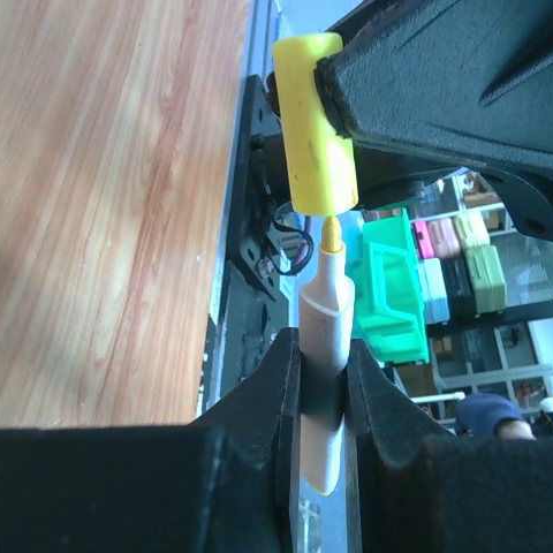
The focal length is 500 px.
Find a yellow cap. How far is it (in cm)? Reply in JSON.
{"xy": [318, 150], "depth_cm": 8.5}
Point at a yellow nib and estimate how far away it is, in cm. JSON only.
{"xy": [332, 244], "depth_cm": 9.4}
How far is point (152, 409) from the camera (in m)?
0.22
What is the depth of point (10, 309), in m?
0.16
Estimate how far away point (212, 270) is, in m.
0.30
